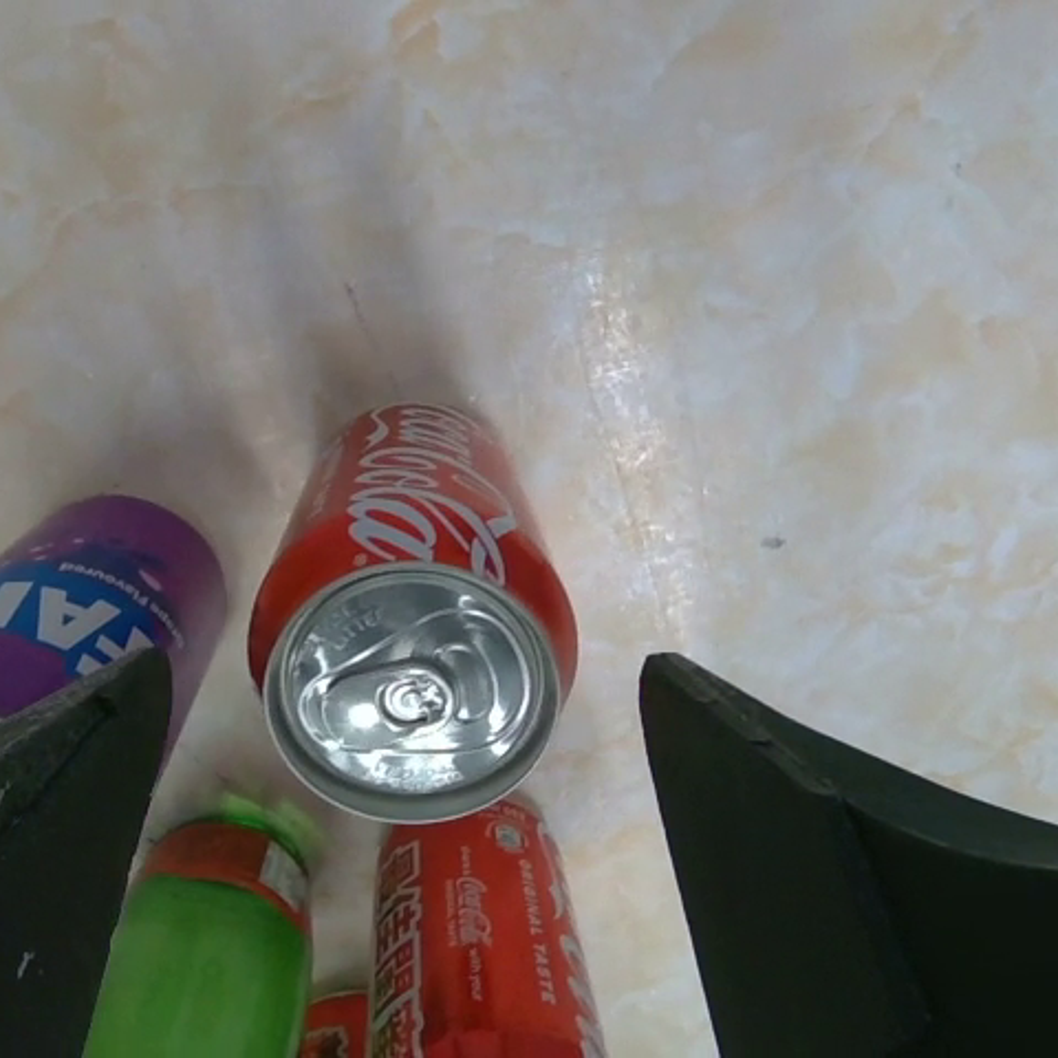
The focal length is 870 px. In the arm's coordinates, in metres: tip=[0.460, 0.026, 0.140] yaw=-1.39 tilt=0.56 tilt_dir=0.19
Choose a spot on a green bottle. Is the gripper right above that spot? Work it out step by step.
Green bottle: pixel (210, 948)
Where the gripper would land: (406, 639)
Error right in the picture ≈ -0.058 m
Error up in the picture ≈ -0.126 m
Picture right, in the arm's axes = (cos(yaw), sin(yaw)) = (cos(-1.39), sin(-1.39)) = (0.180, -0.984)
Picture up, in the arm's axes = (-sin(yaw), cos(yaw)) = (0.984, 0.180)
Move = error right · picture right + error up · picture up = -0.058 · (0.180, -0.984) + (-0.126) · (0.984, 0.180) = (-0.134, 0.034) m
Target = tip + move = (0.460, 0.026) + (-0.134, 0.034) = (0.326, 0.060) m
Length of the move = √((-0.134)² + 0.034²) = 0.138 m
Lined up (within 0.02 m)? 0.138 ≥ 0.02, so no
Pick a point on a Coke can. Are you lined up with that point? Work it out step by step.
Coke can: pixel (479, 957)
Where the gripper would land: (406, 639)
Error right in the picture ≈ 0.019 m
Error up in the picture ≈ -0.113 m
Picture right, in the arm's axes = (cos(yaw), sin(yaw)) = (cos(-1.39), sin(-1.39)) = (0.180, -0.984)
Picture up, in the arm's axes = (-sin(yaw), cos(yaw)) = (0.984, 0.180)
Move = error right · picture right + error up · picture up = 0.019 · (0.180, -0.984) + (-0.113) · (0.984, 0.180) = (-0.108, -0.039) m
Target = tip + move = (0.460, 0.026) + (-0.108, -0.039) = (0.352, -0.013) m
Length of the move = √((-0.108)² + (-0.039)²) = 0.115 m
Lined up (within 0.02 m)? 0.115 ≥ 0.02, so no
